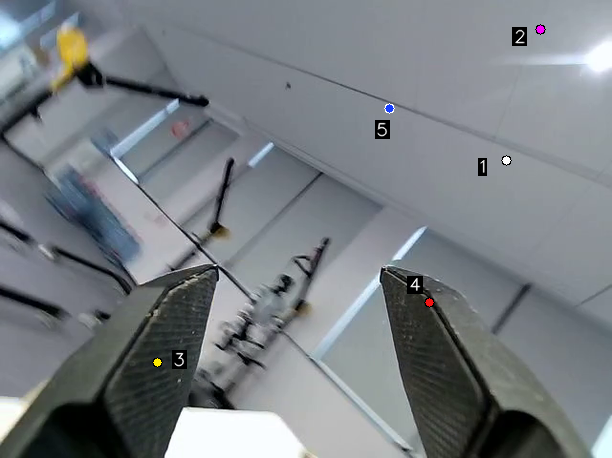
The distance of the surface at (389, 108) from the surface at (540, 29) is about 3.3 ft.
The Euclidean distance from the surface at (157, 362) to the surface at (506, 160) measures 7.2 ft.
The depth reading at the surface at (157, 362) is 0.2 ft.
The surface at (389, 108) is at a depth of 7.0 ft.
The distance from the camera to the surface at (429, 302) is 0.2 ft.
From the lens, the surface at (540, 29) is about 4.0 ft away.
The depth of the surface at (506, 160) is 5.8 ft.
